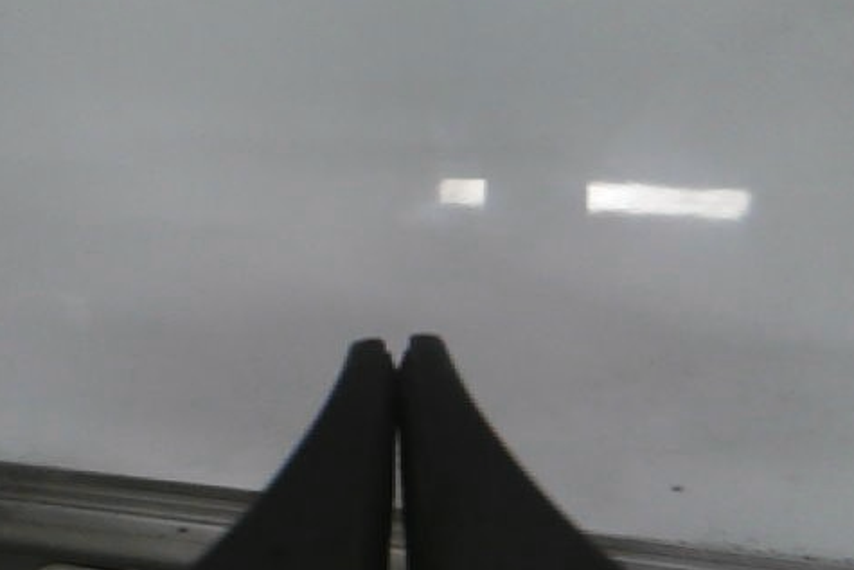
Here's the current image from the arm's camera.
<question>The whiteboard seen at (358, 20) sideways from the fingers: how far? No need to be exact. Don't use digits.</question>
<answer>One centimetre left.</answer>
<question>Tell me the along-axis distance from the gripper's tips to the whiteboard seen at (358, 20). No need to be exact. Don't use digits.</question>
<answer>Twelve centimetres.</answer>
